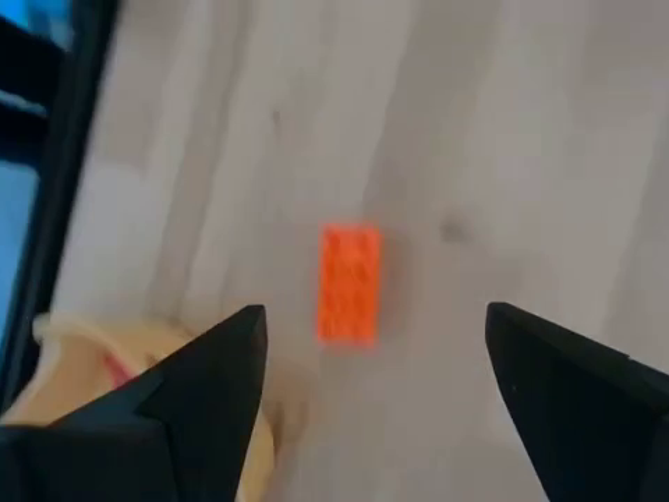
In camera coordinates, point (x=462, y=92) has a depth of 25.0 cm.
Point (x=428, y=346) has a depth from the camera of 25.6 cm.
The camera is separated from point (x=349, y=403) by 26.6 cm.
